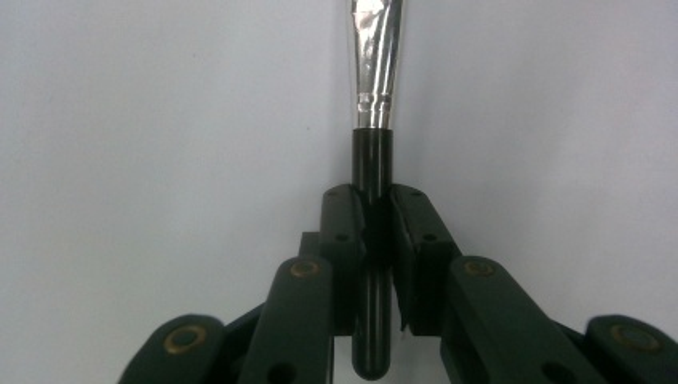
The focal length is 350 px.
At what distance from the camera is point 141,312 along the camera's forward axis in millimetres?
111

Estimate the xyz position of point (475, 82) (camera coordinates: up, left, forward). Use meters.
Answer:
(0.034, -0.042, 0.108)

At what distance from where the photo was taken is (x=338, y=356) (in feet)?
0.34

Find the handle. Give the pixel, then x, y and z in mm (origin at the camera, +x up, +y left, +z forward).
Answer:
[371,160], at (8, -8, 90)

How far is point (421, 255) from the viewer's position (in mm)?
69

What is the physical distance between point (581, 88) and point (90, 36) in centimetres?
15.3

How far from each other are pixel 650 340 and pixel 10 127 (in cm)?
16.5

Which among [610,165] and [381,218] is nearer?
[381,218]

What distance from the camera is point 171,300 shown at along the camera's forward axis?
4.35 inches

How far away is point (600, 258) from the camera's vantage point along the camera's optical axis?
0.11 m

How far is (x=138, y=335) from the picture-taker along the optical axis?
11.1 cm

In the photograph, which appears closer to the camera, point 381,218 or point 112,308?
point 381,218

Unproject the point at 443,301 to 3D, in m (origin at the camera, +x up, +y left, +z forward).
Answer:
(-0.022, -0.021, 0.071)

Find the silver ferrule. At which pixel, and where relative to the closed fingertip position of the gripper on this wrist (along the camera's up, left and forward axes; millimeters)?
(373,72), offset (40, 0, -20)

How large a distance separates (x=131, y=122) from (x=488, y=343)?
113 mm

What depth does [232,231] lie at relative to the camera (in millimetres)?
110

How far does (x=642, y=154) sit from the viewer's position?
109 millimetres
